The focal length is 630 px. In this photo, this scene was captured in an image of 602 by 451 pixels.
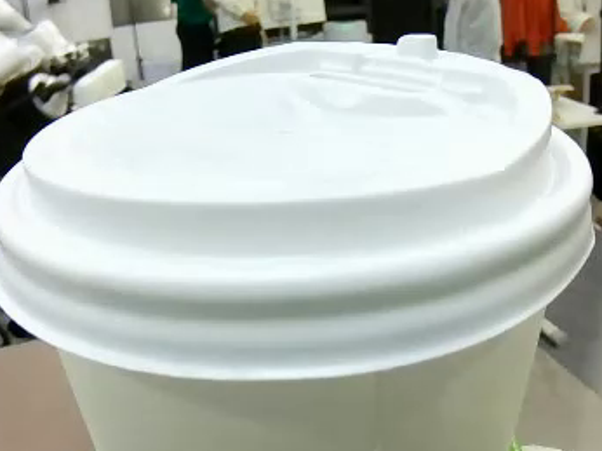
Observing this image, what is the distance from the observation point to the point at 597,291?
2.584 meters

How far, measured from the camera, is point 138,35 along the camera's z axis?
572.0 cm

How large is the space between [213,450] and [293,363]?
1.9 centimetres

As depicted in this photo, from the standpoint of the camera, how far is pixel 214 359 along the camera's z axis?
6.1cm

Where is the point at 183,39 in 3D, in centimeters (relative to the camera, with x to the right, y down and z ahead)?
(-86.5, -138.6, 452.3)

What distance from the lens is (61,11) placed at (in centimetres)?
552.8

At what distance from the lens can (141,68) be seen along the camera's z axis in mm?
5792

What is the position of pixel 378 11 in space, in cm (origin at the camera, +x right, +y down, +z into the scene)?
(84.8, -232.3, 659.9)

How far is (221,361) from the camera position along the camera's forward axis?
6.1 centimetres

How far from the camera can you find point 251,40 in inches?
166.45

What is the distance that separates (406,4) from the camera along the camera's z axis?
21.928 feet

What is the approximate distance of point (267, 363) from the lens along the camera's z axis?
0.061 meters

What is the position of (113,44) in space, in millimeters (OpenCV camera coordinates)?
(-1767, -1729, 5692)
